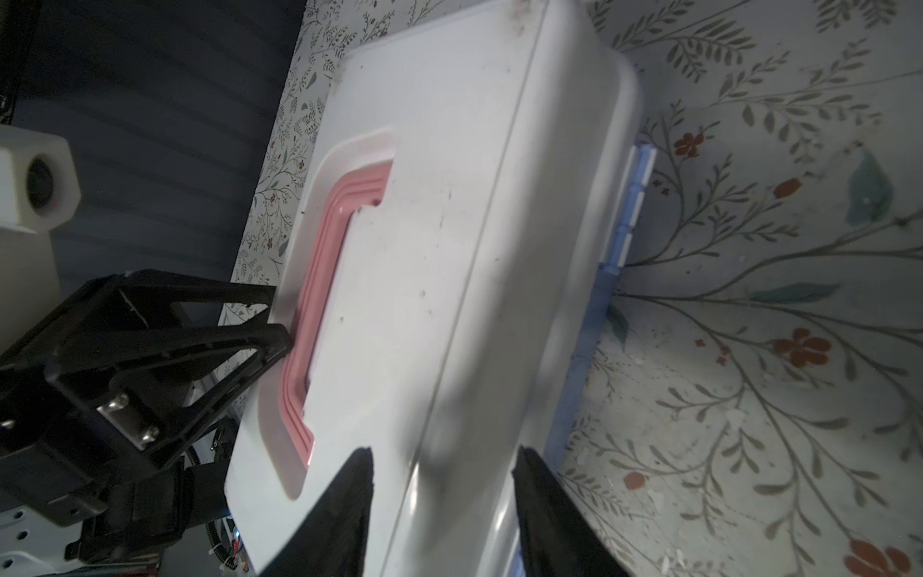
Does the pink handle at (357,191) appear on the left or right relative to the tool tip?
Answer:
left
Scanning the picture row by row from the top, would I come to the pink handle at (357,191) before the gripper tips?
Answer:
Yes
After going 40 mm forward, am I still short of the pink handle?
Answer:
Yes
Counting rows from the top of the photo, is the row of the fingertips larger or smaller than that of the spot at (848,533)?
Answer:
Smaller
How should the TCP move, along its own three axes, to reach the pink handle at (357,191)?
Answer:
Left 38 mm, then up 56 mm, then forward 88 mm
